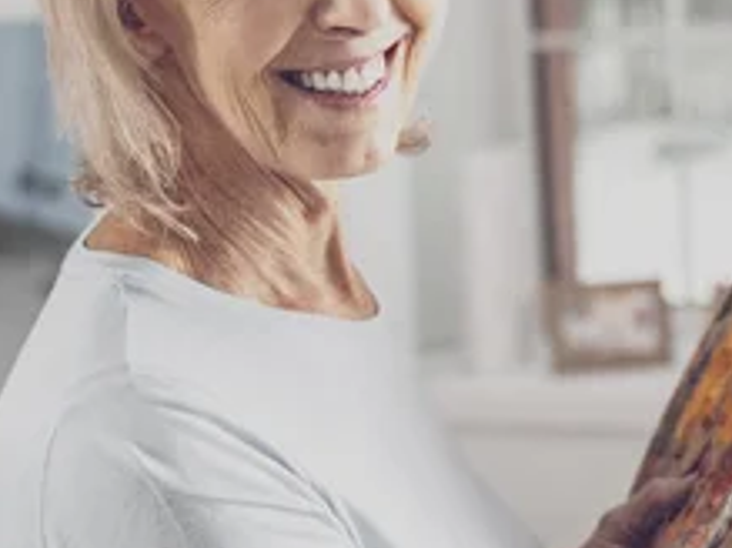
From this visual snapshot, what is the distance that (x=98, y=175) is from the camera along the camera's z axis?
1230mm

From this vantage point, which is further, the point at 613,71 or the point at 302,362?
the point at 613,71

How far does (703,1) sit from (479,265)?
0.56 m

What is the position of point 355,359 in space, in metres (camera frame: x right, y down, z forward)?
(-0.01, 0.05, 1.25)

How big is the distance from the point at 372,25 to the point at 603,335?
2036 millimetres

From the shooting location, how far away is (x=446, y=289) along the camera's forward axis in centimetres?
360

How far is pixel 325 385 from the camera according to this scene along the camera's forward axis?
1205mm

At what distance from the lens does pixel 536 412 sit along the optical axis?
10.4ft

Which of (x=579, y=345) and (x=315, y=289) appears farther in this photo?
(x=579, y=345)

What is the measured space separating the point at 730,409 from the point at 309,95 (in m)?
0.39

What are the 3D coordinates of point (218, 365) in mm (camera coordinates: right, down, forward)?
(-75, 47, 1138)

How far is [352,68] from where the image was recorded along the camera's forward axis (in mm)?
1208

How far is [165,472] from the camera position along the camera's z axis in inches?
42.5

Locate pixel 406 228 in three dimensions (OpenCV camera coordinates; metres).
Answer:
(0.06, -0.07, 3.36)

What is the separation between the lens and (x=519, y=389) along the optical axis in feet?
10.4

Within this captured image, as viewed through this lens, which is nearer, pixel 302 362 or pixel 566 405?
pixel 302 362

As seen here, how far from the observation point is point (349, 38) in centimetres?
120

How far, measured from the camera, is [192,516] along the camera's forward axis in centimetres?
107

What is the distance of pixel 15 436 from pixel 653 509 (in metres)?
0.50

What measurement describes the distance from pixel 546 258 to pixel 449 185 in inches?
7.8

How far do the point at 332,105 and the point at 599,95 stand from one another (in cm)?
235
